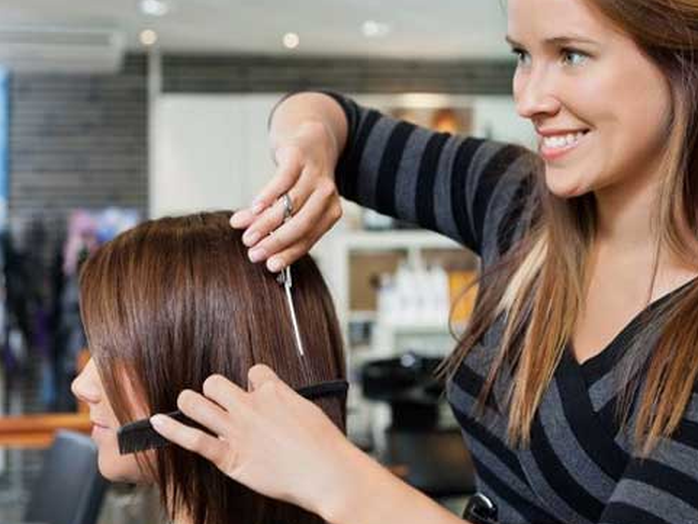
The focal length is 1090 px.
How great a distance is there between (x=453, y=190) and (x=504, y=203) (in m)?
0.07

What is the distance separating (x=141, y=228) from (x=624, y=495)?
0.62 meters

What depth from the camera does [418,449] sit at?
11.8ft

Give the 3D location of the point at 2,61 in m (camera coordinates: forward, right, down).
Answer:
(6.27, -2.00, -1.15)

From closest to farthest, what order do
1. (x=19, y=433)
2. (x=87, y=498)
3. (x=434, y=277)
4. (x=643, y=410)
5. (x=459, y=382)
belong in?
(x=643, y=410) < (x=459, y=382) < (x=87, y=498) < (x=19, y=433) < (x=434, y=277)

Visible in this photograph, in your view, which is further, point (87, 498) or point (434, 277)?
point (434, 277)

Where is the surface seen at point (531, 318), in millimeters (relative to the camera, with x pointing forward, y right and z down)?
(1146, 192, 59)

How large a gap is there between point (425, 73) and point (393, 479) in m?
6.24

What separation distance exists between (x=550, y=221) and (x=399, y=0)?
14.4 feet

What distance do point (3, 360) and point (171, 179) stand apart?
144 cm

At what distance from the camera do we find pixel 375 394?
4196mm

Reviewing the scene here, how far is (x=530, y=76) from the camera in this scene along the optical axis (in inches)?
39.3

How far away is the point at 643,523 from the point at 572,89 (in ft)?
1.22

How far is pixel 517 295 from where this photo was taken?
1188 millimetres

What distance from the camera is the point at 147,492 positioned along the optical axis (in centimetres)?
329

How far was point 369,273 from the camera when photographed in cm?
609

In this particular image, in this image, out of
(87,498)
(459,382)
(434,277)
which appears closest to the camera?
(459,382)

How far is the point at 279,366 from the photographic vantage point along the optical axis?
1.17 m

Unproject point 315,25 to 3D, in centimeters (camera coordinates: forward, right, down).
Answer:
(600, -18, -131)

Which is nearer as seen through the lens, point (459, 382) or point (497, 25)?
point (459, 382)

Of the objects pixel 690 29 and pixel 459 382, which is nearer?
pixel 690 29

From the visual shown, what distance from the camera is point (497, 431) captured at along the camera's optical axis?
1.13 m

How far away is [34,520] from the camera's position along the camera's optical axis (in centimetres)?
267
